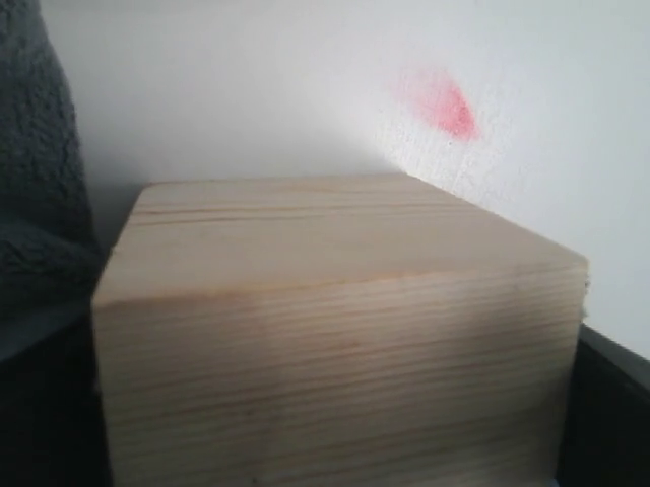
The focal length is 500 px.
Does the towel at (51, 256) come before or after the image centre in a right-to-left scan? after
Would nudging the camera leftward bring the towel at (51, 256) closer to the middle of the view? yes
